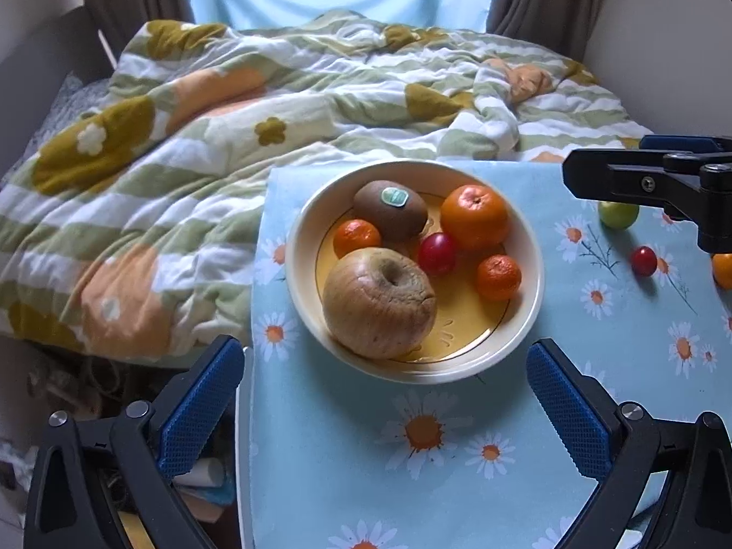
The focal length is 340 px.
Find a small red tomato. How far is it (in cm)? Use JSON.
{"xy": [435, 257], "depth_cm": 25.3}
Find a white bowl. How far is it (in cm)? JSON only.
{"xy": [423, 176], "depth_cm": 30.9}
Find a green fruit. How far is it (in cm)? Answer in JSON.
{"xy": [616, 215], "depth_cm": 29.3}
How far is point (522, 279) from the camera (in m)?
0.255
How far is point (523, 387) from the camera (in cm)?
22.2
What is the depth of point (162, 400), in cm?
6.6
